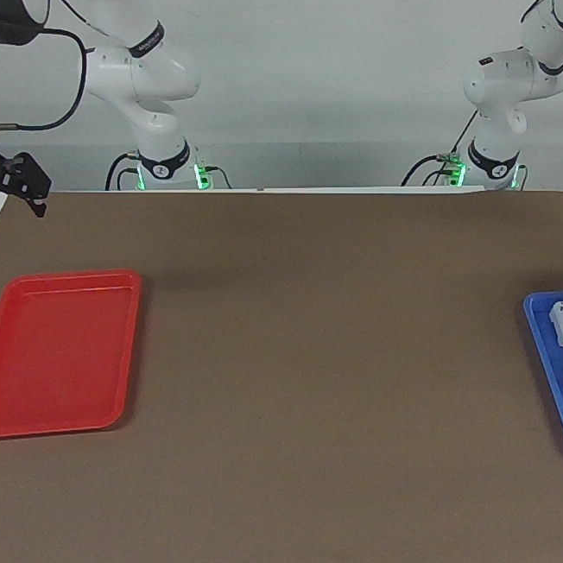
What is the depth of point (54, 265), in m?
1.107
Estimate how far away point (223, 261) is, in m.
1.124
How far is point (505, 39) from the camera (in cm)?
160.0
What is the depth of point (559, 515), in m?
0.835
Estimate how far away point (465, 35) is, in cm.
159.7
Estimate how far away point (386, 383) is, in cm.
96.4
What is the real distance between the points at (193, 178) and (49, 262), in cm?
40.6
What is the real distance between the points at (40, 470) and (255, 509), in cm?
35.8
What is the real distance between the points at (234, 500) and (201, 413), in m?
0.163
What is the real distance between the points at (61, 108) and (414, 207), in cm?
126.0
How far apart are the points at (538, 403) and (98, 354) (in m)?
0.803
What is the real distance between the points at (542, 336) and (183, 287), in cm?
71.3
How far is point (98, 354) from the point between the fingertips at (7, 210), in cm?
33.9
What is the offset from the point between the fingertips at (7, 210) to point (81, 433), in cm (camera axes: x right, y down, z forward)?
2.8, 34.7, 15.6
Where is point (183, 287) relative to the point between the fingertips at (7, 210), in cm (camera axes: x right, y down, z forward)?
14.3, 10.1, 35.3
